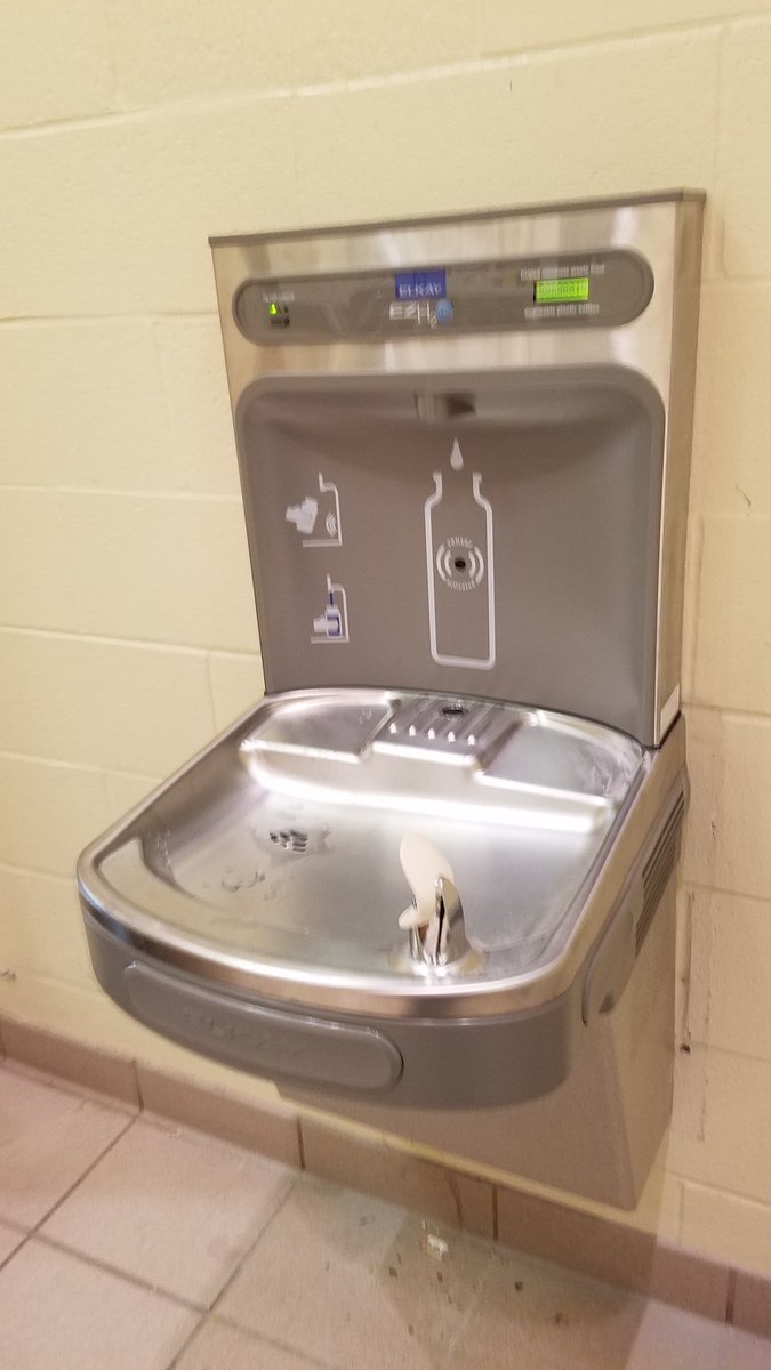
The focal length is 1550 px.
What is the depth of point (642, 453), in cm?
136.3
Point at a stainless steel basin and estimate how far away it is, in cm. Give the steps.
Position in the image: (339, 833)
Edges: (80, 883), (660, 804)
Span in pixels = sqrt((660 - 80)^2 + (883 - 804)^2) = 585 px
Actual span ≈ 53.1 cm
Distance from the camera = focal length * actual span / span in pixels = 1550 * 53.1 / 585 = 140.7 cm
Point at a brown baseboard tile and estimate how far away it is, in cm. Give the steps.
Position in the image: (613, 1254)
Edges: (498, 1210), (725, 1295)
Span in pixels = sqrt((725 - 498)^2 + (1295 - 1210)^2) = 242 px
Actual span ≈ 28.7 cm
Distance from the camera = focal length * actual span / span in pixels = 1550 * 28.7 / 242 = 183.8 cm
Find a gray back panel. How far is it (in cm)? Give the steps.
Position in the image: (458, 534)
Edges: (245, 498), (656, 567)
Span in pixels = sqrt((656 - 245)^2 + (567 - 498)^2) = 417 px
Actual span ≈ 40.0 cm
Distance from the camera = focal length * actual span / span in pixels = 1550 * 40.0 / 417 = 148.7 cm
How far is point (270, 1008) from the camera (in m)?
1.233
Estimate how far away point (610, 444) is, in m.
1.383
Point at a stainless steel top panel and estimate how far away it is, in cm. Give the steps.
Position in the image: (505, 368)
Edges: (431, 219), (538, 700)
Span in pixels = sqrt((538 - 431)^2 + (700 - 219)^2) = 493 px
Actual span ≈ 44.4 cm
Distance from the camera = focal length * actual span / span in pixels = 1550 * 44.4 / 493 = 139.6 cm
